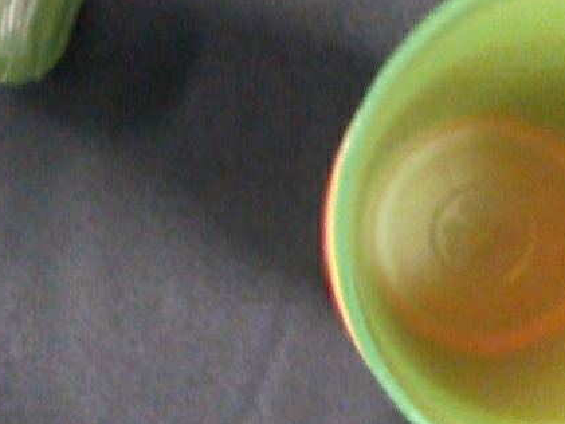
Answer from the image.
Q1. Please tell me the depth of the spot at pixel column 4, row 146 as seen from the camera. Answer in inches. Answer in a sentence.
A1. Measured from the camera, the spot at pixel column 4, row 146 is 8.8 inches away.

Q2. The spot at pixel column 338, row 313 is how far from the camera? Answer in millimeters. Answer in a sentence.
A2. The spot at pixel column 338, row 313 appears at a camera distance of 222 millimeters.

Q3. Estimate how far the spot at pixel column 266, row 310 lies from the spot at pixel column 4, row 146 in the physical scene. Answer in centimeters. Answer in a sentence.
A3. A straight line from the spot at pixel column 4, row 146 to the spot at pixel column 266, row 310 would be 8.5 centimeters long.

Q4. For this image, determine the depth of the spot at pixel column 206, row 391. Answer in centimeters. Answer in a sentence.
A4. Seen from the camera, the spot at pixel column 206, row 391 lies at a depth of 22.2 centimeters.

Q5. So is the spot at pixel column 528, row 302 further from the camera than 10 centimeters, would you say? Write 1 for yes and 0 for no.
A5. 1

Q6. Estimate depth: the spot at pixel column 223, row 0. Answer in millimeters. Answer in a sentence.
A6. From where the picture was taken, the spot at pixel column 223, row 0 is about 224 millimeters away.

